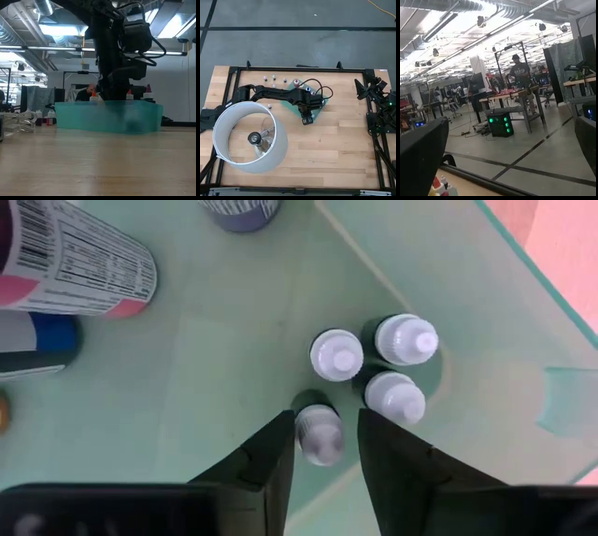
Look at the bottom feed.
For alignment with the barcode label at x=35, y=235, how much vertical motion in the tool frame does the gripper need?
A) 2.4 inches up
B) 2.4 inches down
A)
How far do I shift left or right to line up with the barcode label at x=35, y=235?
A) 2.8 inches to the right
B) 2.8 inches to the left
B)
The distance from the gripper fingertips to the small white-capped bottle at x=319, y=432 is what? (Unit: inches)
0.5 inches
